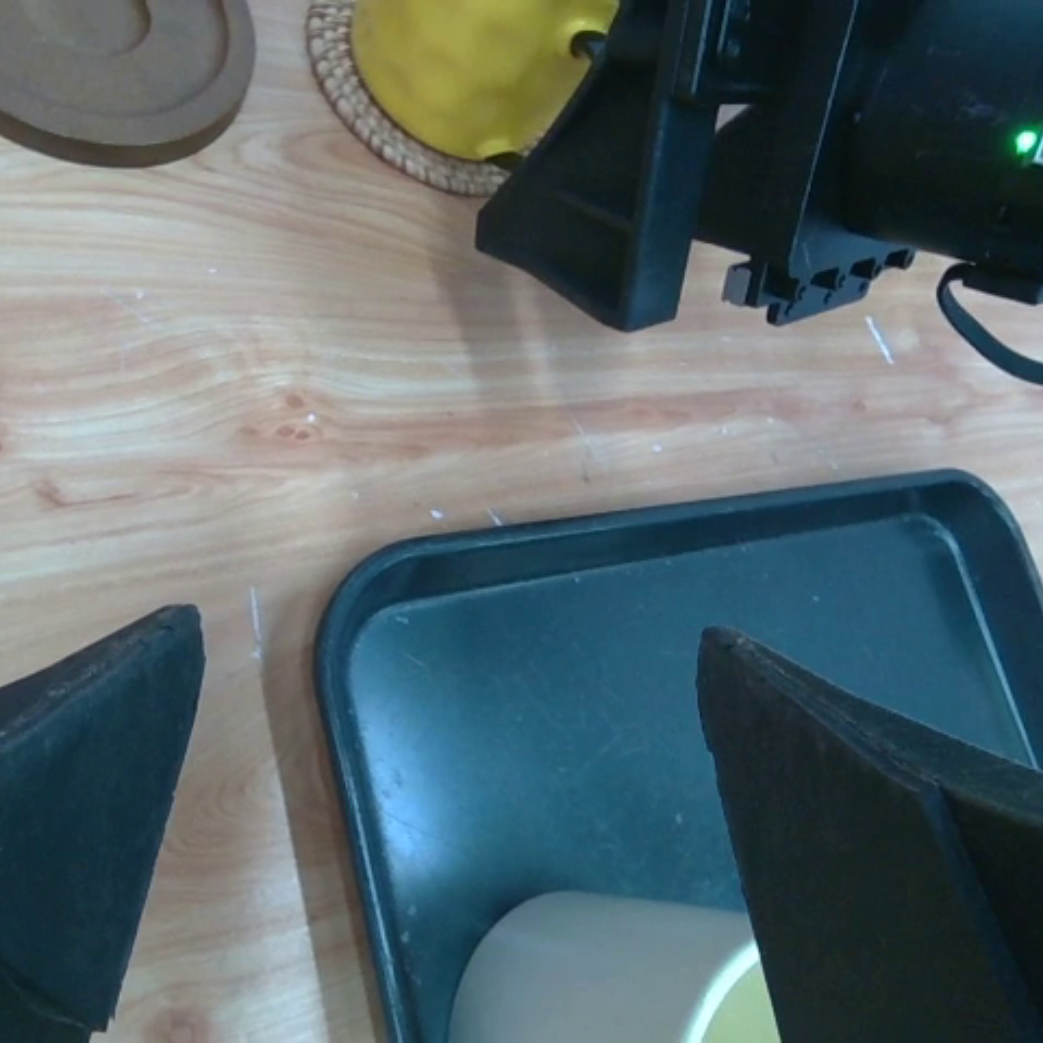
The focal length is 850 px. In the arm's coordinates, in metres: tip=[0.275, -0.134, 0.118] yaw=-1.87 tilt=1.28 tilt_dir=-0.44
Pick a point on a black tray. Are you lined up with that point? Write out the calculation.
Black tray: pixel (507, 672)
Going straight down, the gripper lands at: (286, 717)
Offset right in the picture ≈ 0.071 m
Offset up in the picture ≈ 0.021 m
Picture right, in the arm's axes = (cos(yaw), sin(yaw)) = (cos(-1.87), sin(-1.87)) = (-0.295, -0.956)
Picture up, in the arm's axes = (-sin(yaw), cos(yaw)) = (0.956, -0.295)
Move = offset right × picture right + offset up × picture up = 0.071 × (-0.295, -0.956) + 0.021 × (0.956, -0.295) = (-0.001, -0.074) m
New position = tip + move = (0.275, -0.134) + (-0.001, -0.074) = (0.274, -0.208) m
Length of the move = √((-0.001)² + (-0.074)²) = 0.074 m
Lined up (within 0.02 m)? 0.074 ≥ 0.02, so no
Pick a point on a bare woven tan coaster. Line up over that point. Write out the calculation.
Bare woven tan coaster: pixel (390, 142)
Going straight down, the gripper lands at: (286, 717)
Offset right in the picture ≈ 0.015 m
Offset up in the picture ≈ 0.209 m
Picture right, in the arm's axes = (cos(yaw), sin(yaw)) = (cos(-1.87), sin(-1.87)) = (-0.295, -0.956)
Picture up, in the arm's axes = (-sin(yaw), cos(yaw)) = (0.956, -0.295)
Move = offset right × picture right + offset up × picture up = 0.015 × (-0.295, -0.956) + 0.209 × (0.956, -0.295) = (0.195, -0.076) m
New position = tip + move = (0.275, -0.134) + (0.195, -0.076) = (0.470, -0.210) m
Length of the move = √(0.195² + (-0.076)²) = 0.209 m
Lined up to begin with (within 0.02 m)? 0.209 ≥ 0.02, so no
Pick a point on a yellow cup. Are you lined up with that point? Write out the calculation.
Yellow cup: pixel (472, 77)
Going straight down, the gripper lands at: (286, 717)
Offset right in the picture ≈ 0.028 m
Offset up in the picture ≈ 0.203 m
Picture right, in the arm's axes = (cos(yaw), sin(yaw)) = (cos(-1.87), sin(-1.87)) = (-0.295, -0.956)
Picture up, in the arm's axes = (-sin(yaw), cos(yaw)) = (0.956, -0.295)
Move = offset right × picture right + offset up × picture up = 0.028 × (-0.295, -0.956) + 0.203 × (0.956, -0.295) = (0.186, -0.087) m
New position = tip + move = (0.275, -0.134) + (0.186, -0.087) = (0.461, -0.221) m
Length of the move = √(0.186² + (-0.087)²) = 0.205 m
Lined up (within 0.02 m)? 0.205 ≥ 0.02, so no
